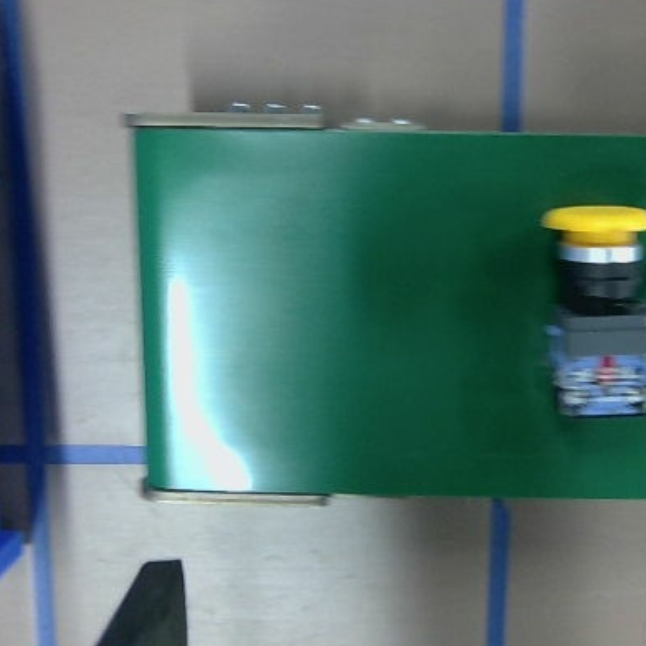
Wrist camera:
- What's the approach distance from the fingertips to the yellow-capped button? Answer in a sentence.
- The yellow-capped button lies ahead of the gripper tips, along the gripper axis, by 14 cm.
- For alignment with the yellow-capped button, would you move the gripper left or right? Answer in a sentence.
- From the hand's current position, the yellow-capped button is to the right.
